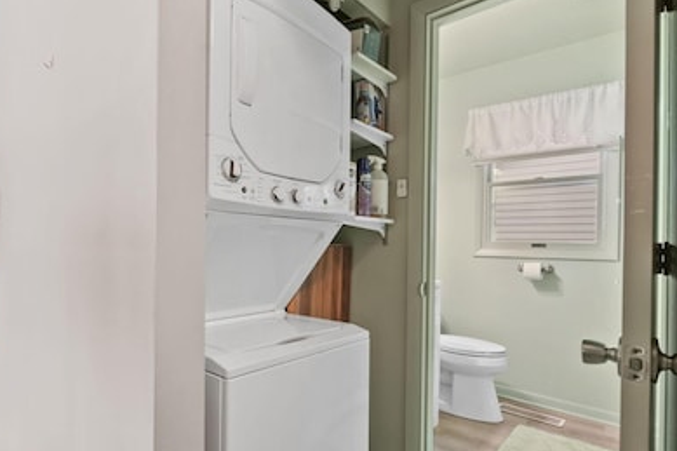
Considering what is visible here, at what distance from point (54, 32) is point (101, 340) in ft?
3.18

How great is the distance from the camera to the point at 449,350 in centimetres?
282

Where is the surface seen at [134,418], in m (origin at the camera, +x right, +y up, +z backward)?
(-0.44, -0.41, -0.80)

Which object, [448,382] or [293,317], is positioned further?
[448,382]

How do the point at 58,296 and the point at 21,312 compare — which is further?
the point at 21,312

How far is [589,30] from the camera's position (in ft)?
9.59

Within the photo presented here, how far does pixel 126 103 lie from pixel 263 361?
2.32 ft

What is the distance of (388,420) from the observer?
188cm

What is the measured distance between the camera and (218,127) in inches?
42.9

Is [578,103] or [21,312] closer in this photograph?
[21,312]

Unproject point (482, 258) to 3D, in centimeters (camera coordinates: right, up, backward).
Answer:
(109, -28, -335)

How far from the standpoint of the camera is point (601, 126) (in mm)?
2933

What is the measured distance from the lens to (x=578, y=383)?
9.51 feet

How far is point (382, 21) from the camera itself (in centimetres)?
198

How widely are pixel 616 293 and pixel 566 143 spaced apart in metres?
1.02

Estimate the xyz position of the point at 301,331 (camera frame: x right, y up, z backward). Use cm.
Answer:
(-14, -37, -137)

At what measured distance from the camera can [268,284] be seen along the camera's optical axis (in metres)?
1.54

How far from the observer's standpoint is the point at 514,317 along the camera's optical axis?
10.4 feet

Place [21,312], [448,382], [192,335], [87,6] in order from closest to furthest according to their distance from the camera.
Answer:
1. [192,335]
2. [87,6]
3. [21,312]
4. [448,382]

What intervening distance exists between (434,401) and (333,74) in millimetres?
1548

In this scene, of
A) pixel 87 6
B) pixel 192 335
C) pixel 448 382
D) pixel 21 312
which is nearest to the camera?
pixel 192 335

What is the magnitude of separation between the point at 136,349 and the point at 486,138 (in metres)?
3.08

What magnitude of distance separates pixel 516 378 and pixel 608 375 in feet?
1.83
